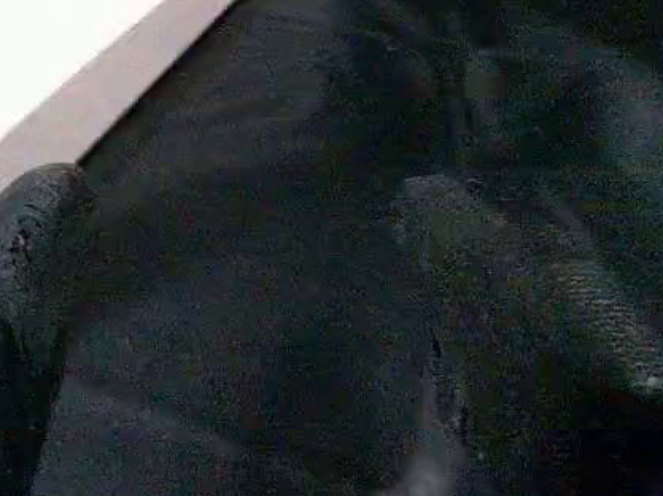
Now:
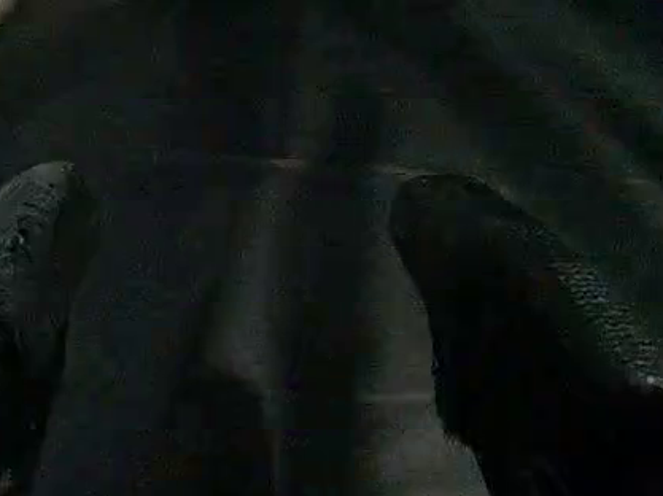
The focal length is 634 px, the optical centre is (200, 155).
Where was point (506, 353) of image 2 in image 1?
on the gripper
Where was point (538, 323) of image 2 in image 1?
on the gripper
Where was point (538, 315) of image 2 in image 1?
on the gripper
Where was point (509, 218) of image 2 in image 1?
on the gripper
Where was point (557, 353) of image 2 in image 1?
on the gripper
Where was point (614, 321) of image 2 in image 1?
on the gripper
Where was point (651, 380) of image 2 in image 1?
on the gripper
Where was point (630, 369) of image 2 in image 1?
on the gripper
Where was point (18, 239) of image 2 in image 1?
on the gripper
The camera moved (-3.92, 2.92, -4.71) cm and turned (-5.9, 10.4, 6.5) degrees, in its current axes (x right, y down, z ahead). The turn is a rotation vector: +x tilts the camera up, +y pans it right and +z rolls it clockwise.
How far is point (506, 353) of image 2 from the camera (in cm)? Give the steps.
In image 1: it moves with the camera, so can't triangulate
Estimated depth ~ 7.4 cm
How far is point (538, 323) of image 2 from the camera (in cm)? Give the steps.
In image 1: it moves with the camera, so can't triangulate
Estimated depth ~ 6.9 cm
